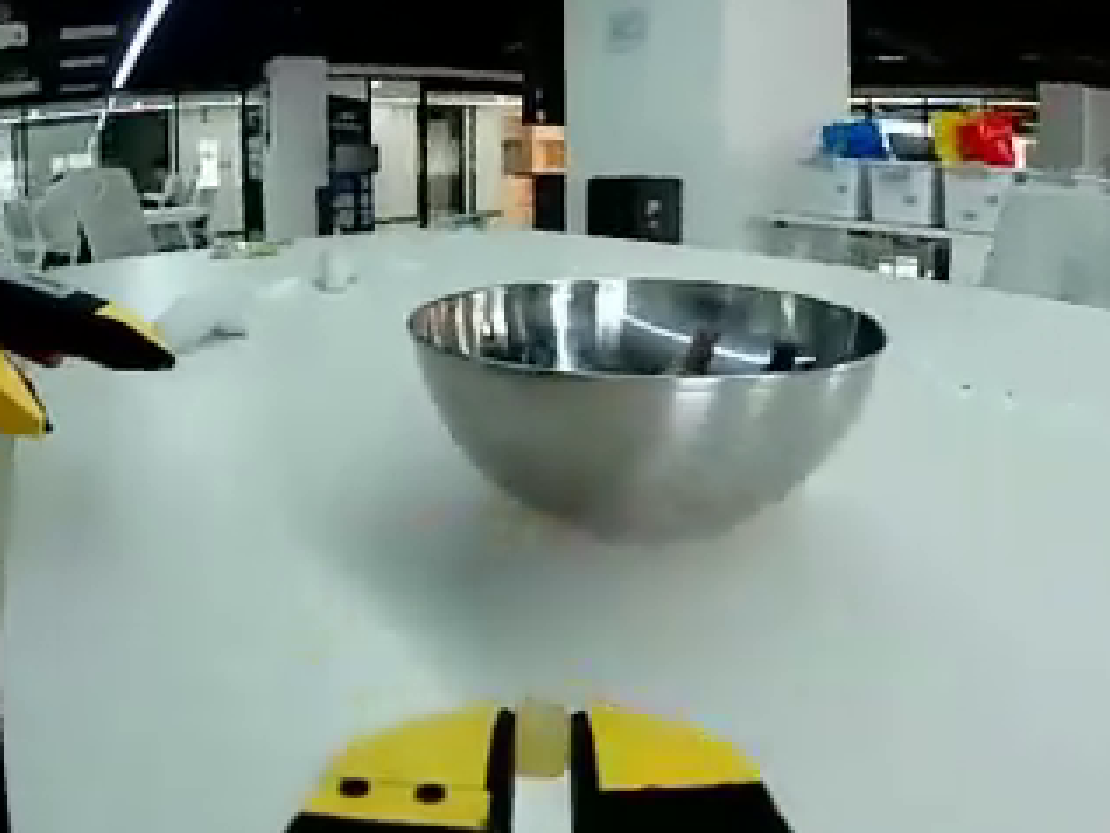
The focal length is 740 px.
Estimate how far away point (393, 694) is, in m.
0.21
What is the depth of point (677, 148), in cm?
315.6
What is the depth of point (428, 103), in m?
5.79
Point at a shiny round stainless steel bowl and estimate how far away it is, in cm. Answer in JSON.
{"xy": [628, 404], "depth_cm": 22.3}
